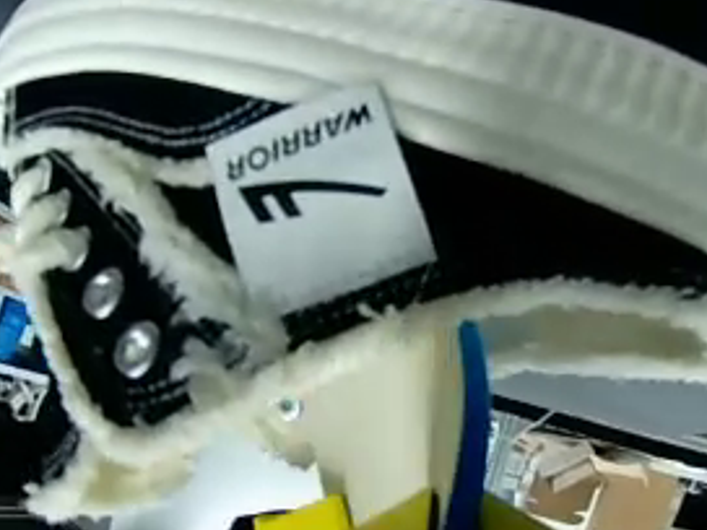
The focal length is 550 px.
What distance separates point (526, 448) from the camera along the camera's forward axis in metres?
1.469

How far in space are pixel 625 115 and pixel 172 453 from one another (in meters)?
0.097

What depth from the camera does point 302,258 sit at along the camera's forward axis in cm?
9.4

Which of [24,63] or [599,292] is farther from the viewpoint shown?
[24,63]

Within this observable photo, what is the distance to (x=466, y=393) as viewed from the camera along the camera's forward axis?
84mm

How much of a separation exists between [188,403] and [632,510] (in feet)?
6.007

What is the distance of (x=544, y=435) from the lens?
1412 mm

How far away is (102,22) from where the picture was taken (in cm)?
11.5

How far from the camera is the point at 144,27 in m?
0.111

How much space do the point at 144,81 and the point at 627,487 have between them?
1.809 metres

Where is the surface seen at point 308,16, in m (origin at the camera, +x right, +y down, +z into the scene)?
(-0.011, -0.050, 0.102)

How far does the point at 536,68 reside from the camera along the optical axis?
3.48 inches

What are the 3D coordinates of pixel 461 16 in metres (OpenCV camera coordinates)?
(0.019, -0.048, 0.096)

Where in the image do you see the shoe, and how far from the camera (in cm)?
(362, 144), 9.3 cm

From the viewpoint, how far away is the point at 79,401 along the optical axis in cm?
9.3

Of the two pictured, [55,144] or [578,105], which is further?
[55,144]

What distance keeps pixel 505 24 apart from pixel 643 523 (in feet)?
6.093
